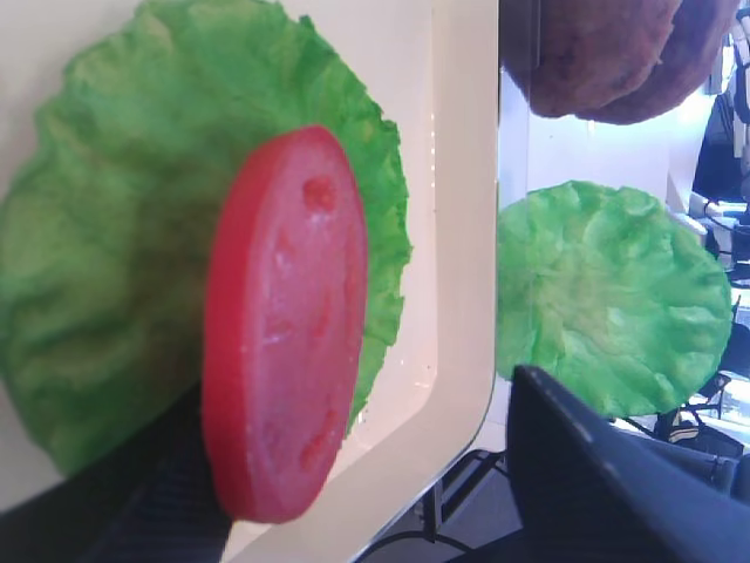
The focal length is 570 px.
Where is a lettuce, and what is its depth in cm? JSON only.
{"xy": [615, 302], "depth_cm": 27.0}
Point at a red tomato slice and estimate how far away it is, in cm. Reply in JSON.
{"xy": [287, 276], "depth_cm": 9.7}
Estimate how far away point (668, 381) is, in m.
0.266
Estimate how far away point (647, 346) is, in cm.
26.8
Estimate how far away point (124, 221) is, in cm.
11.3
